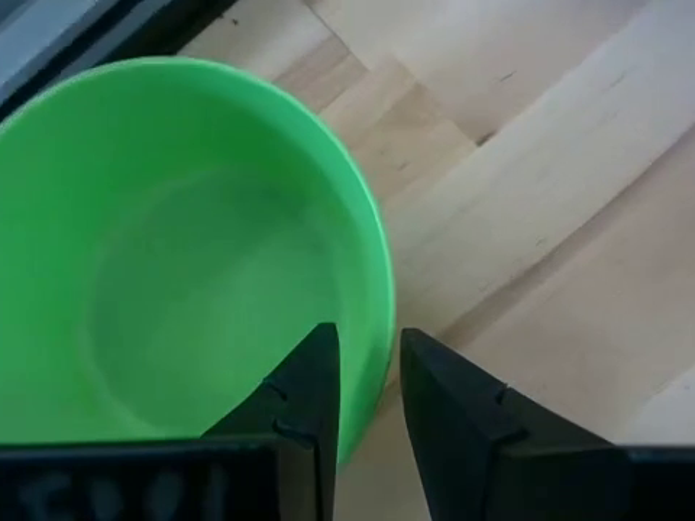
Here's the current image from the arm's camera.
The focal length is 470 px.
<question>How far does point (252,358) lie from the point of view of this shot? Give it in meters. Roughly is fine. Tell me briefly.</question>
<answer>From where the picture was taken, point (252,358) is about 0.14m away.</answer>
<question>How far does the green mini bowl at (155,275) lie from the point of view of this shot? Give it in meters. Roughly is fine. Tell me briefly.</question>
<answer>From where the picture was taken, the green mini bowl at (155,275) is about 0.15m away.</answer>
<question>How far does point (503,70) lie from the point of view of this shot? Give it in meters. Roughly is fine. Tell me briefly.</question>
<answer>From where the picture was taken, point (503,70) is about 0.15m away.</answer>
<question>How far does point (682,258) lie from the point of view of this shot? Give it in meters. Roughly is fine. Tell me briefly.</question>
<answer>From where the picture was taken, point (682,258) is about 0.14m away.</answer>
<question>How far does point (61,314) lie from the point of view of this shot? Give it in meters. Roughly is fine. Tell me briefly.</question>
<answer>From where the picture was taken, point (61,314) is about 0.14m away.</answer>
<question>How far does point (472,410) lie from the point of view of this shot? Give it in meters. Roughly is fine. Tell me briefly.</question>
<answer>From where the picture was taken, point (472,410) is about 0.07m away.</answer>
